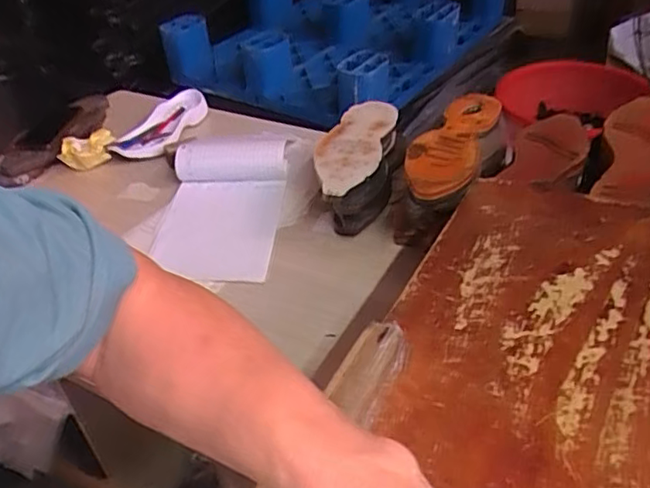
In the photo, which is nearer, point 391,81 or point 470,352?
point 470,352

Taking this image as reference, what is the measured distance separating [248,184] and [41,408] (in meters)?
0.62

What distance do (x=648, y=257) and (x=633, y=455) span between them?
0.22 metres

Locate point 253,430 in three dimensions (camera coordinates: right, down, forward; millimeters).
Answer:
(-34, 89, 283)

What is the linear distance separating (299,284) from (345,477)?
616mm

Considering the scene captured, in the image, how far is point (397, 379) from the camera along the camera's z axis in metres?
0.48

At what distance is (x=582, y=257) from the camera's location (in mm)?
565

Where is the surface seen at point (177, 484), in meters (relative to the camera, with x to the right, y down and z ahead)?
(-0.306, 0.499, 1.228)

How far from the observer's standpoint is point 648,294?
1.724ft

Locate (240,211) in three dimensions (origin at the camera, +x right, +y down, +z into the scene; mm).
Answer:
(-152, -59, 1062)

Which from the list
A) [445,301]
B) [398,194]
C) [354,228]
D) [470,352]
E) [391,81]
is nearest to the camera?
[470,352]

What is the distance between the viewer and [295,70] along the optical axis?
5.314ft

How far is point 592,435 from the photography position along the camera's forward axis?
42.9 centimetres

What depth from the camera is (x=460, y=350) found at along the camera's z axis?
0.50 meters

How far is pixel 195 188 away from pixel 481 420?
0.76 meters

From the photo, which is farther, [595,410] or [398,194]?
[398,194]

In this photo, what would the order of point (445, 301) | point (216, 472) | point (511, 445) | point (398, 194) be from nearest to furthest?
point (511, 445) < point (445, 301) < point (398, 194) < point (216, 472)

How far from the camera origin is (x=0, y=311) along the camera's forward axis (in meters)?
0.28

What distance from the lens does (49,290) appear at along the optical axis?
0.30m

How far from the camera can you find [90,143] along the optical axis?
1.15 m

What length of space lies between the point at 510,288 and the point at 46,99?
158.0 cm

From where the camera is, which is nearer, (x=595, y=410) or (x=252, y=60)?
(x=595, y=410)

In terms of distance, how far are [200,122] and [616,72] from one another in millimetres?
1205
